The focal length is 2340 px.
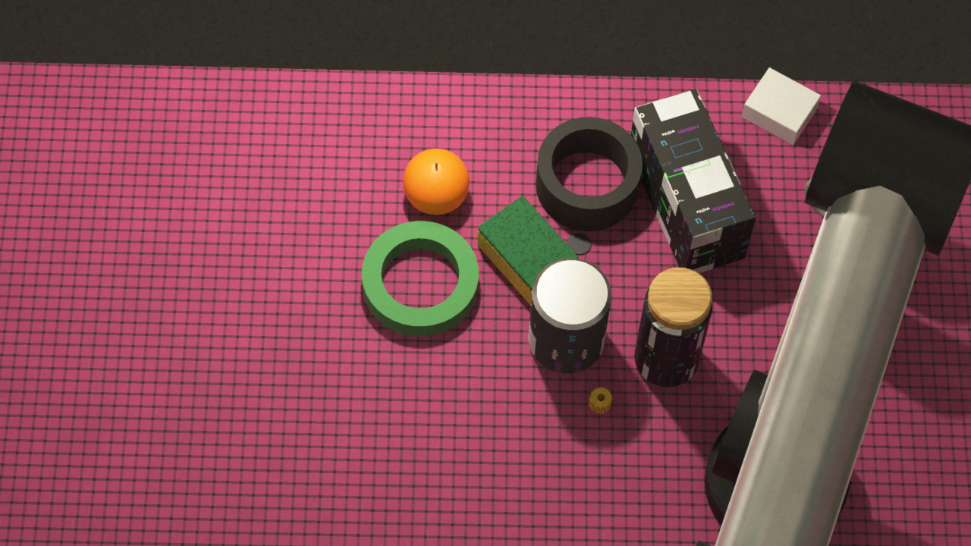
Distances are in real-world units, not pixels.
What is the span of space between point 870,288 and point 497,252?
24.07 inches

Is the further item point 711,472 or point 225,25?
point 225,25

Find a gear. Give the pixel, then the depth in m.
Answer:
[600, 404], 2.231 m

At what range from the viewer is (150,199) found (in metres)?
2.334

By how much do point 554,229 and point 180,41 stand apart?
1.089 m

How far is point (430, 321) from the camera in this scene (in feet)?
7.398

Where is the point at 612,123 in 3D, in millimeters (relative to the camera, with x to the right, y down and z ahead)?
(126, -149, 2327)

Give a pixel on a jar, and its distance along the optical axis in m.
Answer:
[673,327], 2.133 m

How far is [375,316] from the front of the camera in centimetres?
228.0

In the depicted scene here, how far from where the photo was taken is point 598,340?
87.29 inches

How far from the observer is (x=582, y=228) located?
7.624ft

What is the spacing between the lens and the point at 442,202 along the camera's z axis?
229.1 centimetres

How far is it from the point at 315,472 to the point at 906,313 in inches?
23.54

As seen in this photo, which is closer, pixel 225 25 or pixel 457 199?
pixel 457 199

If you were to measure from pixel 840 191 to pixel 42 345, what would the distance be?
2.836 ft

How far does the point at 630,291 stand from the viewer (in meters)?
2.300

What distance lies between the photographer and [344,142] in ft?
7.765

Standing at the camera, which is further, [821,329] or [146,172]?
[146,172]

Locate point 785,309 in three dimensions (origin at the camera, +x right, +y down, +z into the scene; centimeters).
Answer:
(29.4, 3.5, 229.5)
